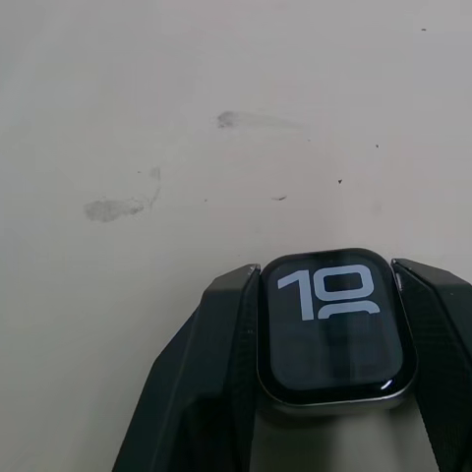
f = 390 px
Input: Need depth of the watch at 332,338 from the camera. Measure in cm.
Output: 8.5 cm.
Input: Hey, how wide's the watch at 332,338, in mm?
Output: 33 mm.
